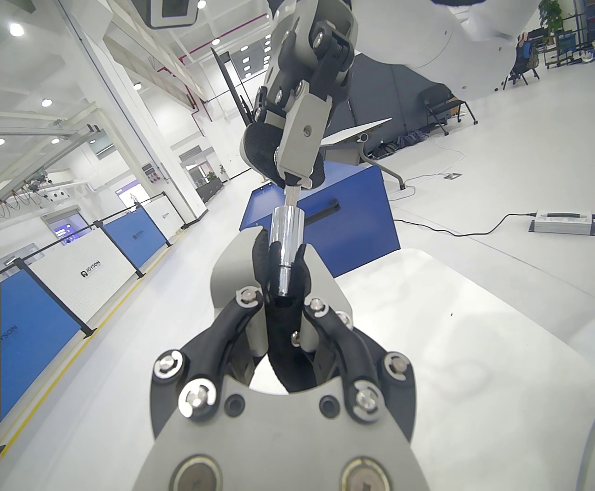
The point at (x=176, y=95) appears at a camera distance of 6.06m.
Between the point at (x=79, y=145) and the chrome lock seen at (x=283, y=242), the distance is 6.88m.
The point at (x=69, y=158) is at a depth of 4.90m.
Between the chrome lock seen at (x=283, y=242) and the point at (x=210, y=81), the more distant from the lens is the point at (x=210, y=81).
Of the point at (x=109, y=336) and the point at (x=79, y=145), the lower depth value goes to the point at (x=109, y=336).
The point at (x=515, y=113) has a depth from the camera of 2.78m.
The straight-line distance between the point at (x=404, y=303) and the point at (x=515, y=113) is 4.27m.
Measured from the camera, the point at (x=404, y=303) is 0.43m away.
